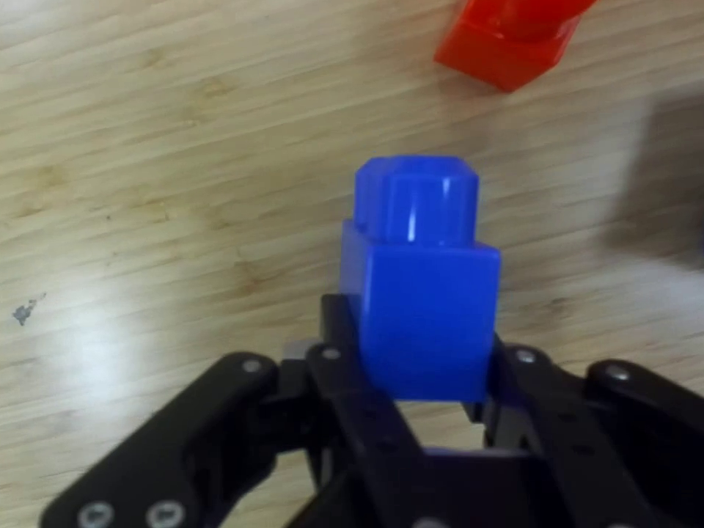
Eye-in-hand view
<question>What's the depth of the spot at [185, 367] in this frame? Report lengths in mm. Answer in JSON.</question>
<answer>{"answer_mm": 203}</answer>
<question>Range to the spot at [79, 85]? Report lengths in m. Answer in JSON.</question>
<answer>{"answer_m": 0.191}</answer>
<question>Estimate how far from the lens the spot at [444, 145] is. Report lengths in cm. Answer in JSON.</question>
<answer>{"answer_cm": 19.7}</answer>
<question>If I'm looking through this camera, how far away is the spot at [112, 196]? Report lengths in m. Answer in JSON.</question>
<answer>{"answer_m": 0.195}</answer>
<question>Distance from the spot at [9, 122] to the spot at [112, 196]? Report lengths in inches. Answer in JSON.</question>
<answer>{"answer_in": 1.9}</answer>
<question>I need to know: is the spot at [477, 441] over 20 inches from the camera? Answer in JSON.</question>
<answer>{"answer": false}</answer>
